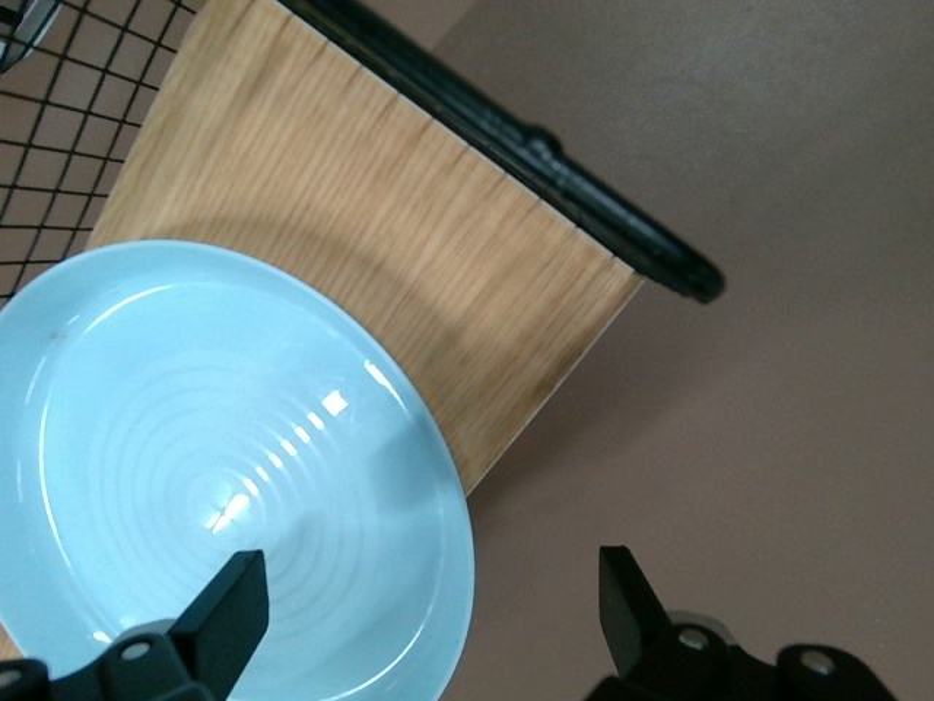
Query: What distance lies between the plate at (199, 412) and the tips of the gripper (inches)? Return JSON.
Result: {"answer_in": 3.6}
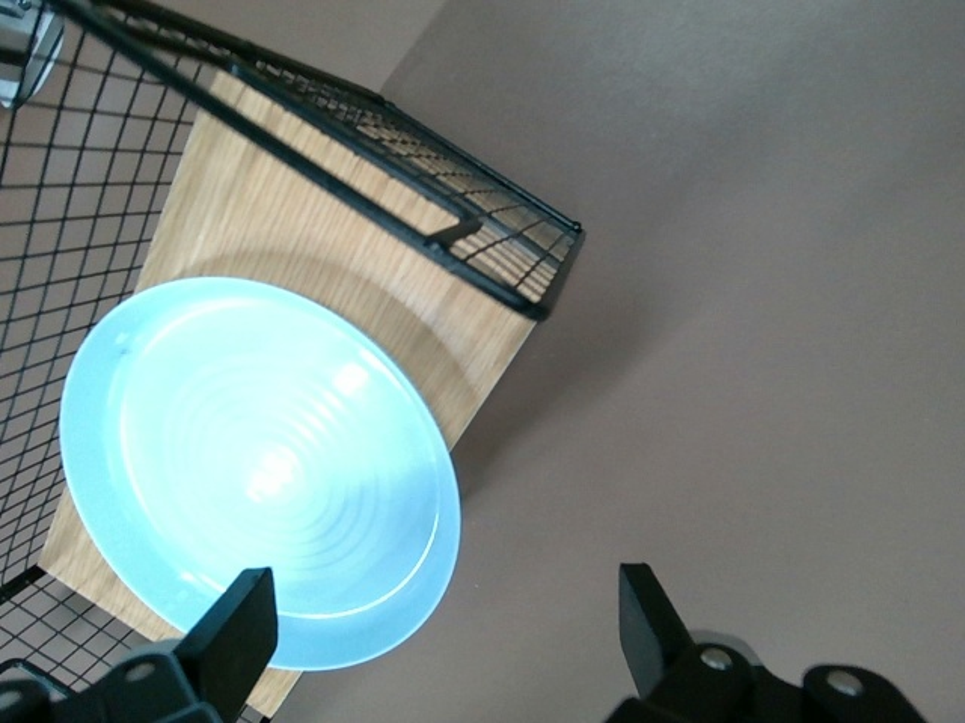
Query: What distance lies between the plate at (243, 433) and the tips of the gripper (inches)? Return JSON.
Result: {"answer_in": 5.3}
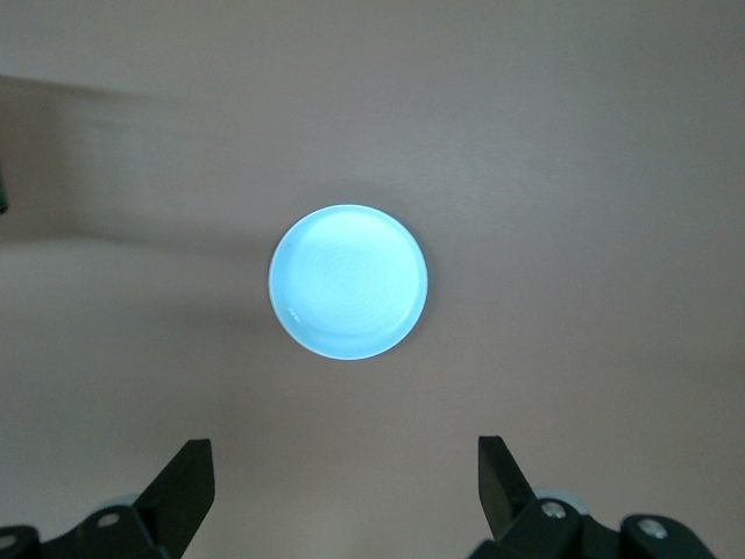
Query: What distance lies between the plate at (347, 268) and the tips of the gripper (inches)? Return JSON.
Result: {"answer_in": 14.9}
